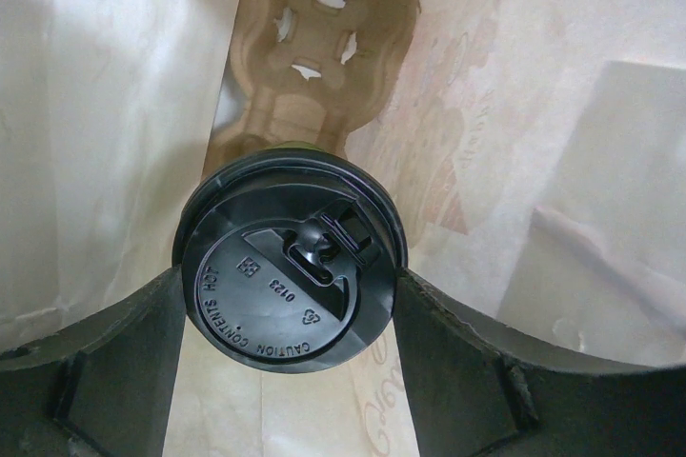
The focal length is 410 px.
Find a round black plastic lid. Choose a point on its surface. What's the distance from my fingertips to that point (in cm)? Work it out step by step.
Where the fingertips would meet: at (289, 276), depth ~ 15.0 cm
Round black plastic lid: at (289, 248), depth ~ 14.1 cm
Ahead = object depth - fingertip depth = 14.1 - 15.0 = -0.9 cm
Right of the fingertips ~ 0.0 cm
Down from the fingertips ~ -1.1 cm
Total distance = sqrt(ahead**2 + right**2 + down**2) = sqrt((-0.9)**2 + 0.0**2 + (-1.1)**2) = 1.4 cm
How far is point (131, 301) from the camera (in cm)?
10.7
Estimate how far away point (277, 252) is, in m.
0.142
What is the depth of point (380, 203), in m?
0.142
